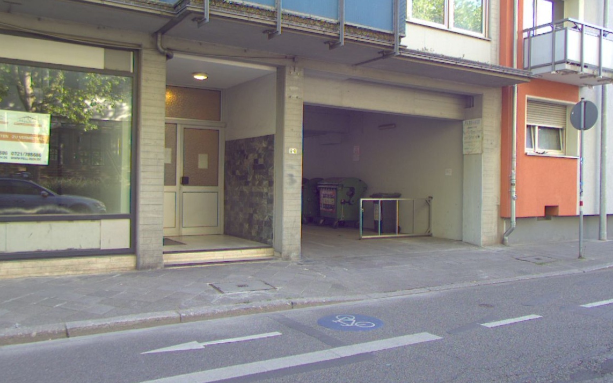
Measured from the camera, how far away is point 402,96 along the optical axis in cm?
1169

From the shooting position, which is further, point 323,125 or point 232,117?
point 323,125

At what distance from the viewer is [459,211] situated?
41.8 ft

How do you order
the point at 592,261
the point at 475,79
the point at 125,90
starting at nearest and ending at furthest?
the point at 125,90
the point at 592,261
the point at 475,79

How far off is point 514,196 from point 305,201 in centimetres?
625

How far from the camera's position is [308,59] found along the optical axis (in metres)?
9.66

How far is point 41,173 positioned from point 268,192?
13850mm

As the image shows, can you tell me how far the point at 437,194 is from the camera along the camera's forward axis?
533 inches

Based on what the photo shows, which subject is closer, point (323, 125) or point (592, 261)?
point (592, 261)

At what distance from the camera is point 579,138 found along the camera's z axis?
14.1 metres

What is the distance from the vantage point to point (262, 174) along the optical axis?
9.79m

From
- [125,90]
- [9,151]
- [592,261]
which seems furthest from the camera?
[592,261]

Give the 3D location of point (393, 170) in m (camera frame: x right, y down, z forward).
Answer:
(2.41, -0.57, 14.89)

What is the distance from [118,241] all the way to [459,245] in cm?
731

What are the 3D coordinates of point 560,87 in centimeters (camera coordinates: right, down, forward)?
(638, -253, 1361)

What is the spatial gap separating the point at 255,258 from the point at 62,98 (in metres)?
5.48

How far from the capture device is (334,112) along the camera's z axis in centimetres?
1638

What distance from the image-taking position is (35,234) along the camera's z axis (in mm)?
7359

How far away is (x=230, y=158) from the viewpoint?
11347 mm

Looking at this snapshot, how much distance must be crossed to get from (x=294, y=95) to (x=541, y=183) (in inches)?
284

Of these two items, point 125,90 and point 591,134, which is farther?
point 591,134

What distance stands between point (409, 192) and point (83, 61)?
9.23 meters

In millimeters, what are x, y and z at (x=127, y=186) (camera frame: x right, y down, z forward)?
(-2754, -72, 7980)
